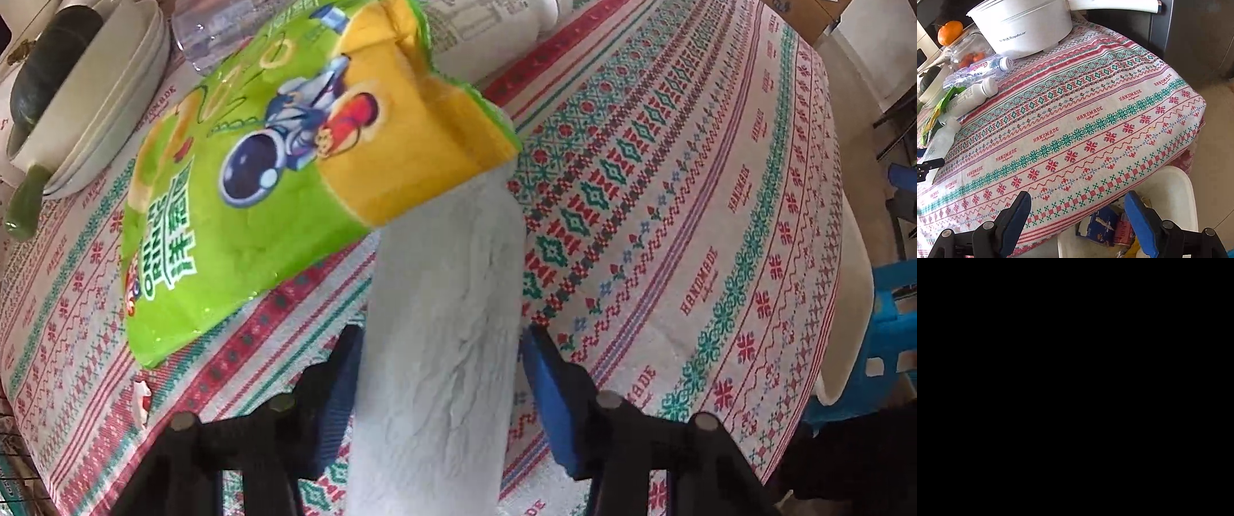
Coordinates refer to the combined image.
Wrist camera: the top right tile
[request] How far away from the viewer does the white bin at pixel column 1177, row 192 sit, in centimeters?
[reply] 22 cm
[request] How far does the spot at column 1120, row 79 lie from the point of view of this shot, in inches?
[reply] 10 in
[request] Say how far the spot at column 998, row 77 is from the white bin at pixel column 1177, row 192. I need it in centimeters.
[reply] 43 cm
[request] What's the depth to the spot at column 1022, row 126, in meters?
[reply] 0.25 m
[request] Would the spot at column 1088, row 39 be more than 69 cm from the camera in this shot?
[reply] no
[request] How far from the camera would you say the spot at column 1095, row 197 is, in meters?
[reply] 0.17 m
